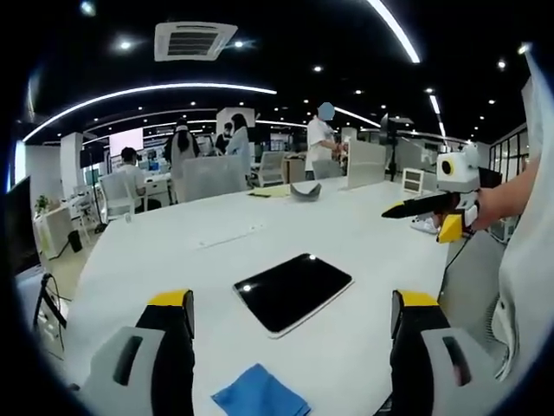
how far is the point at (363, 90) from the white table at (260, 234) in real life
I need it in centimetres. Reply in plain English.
Straight-line distance, the white table at (260, 234) to the point at (363, 90): 507 cm.
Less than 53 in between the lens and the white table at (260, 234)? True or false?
True.
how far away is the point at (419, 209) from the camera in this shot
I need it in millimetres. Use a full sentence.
The camera sees the point at (419, 209) at a depth of 262 mm.
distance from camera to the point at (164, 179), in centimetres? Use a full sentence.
Relative to the camera, the point at (164, 179) sits at a depth of 220 cm.
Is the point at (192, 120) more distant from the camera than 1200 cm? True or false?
False.
